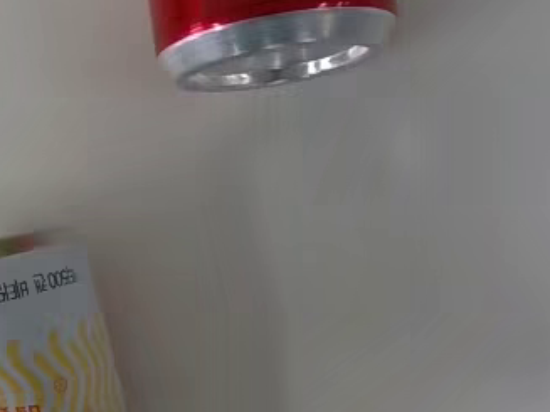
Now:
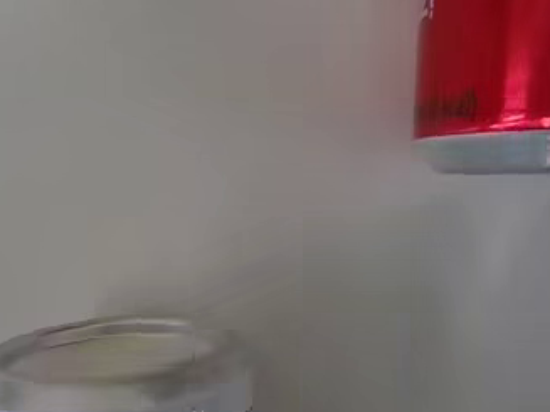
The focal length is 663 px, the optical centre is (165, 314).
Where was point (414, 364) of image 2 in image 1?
[234, 247]
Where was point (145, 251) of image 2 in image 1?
[26, 184]
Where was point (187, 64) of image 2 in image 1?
[35, 43]
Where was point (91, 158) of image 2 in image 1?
out of view
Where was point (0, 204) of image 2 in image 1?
out of view
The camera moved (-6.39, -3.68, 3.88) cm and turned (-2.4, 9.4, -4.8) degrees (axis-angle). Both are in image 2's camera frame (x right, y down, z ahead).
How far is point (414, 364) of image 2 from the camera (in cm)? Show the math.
Same point in image 1: (234, 247)
Lens distortion: small
With the camera's turn undone = (234, 247) rotated by (2.4, -9.4, 4.8) degrees = (132, 221)
Parallax in x = 132 - 414 = -282 px
Pixels from centre = 132 - 165 = -33 px
Depth = (focal length × move right - pixels from centre × move ahead) / parallax = (663 × (-6.39) - (-33) × 3.88) / (-282) = (-4236.57 - (-128.04)) / (-282) = -4108.53 / (-282) = 14.6 cm
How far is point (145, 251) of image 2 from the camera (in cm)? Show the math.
Same point in image 1: (26, 184)
Lens distortion: small
With the camera's turn undone = (26, 184) rotated by (2.4, -9.4, 4.8) degrees = (-81, 131)
Parallax in x = -81 - 145 = -226 px
Pixels from centre = -81 - 165 = -246 px
Depth = (focal length × move right - pixels from centre × move ahead) / parallax = (663 × (-6.39) - (-246) × 3.88) / (-226) = (-4236.57 - (-954.48)) / (-226) = -3282.09 / (-226) = 14.5 cm
